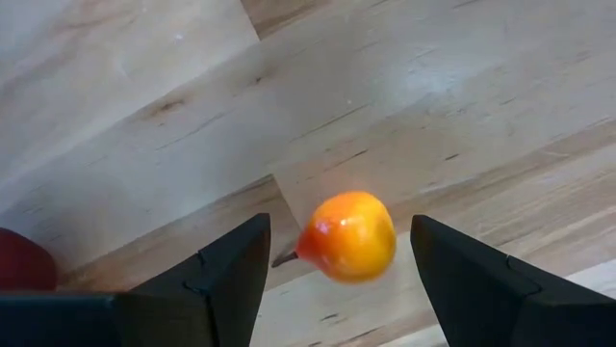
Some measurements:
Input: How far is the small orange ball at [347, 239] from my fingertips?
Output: 0.7 cm
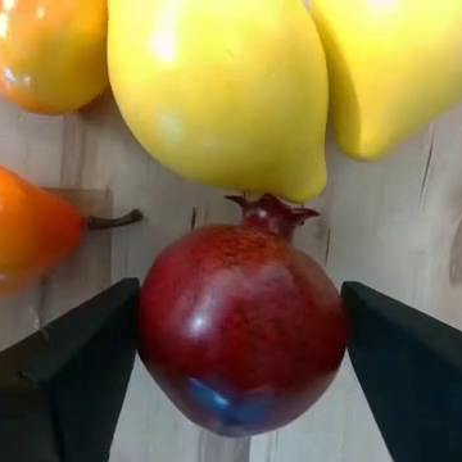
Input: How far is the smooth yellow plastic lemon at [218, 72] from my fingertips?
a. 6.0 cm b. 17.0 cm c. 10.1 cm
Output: a
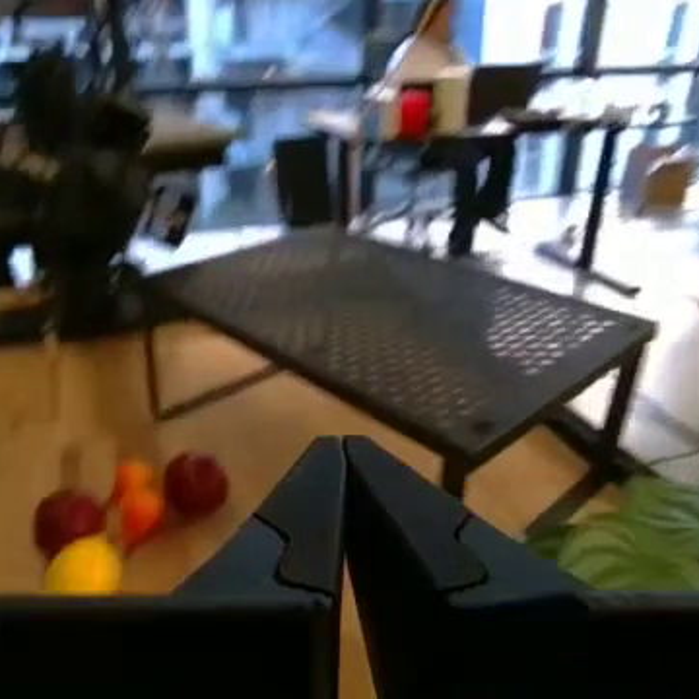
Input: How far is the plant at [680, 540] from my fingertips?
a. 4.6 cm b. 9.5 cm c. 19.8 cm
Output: c
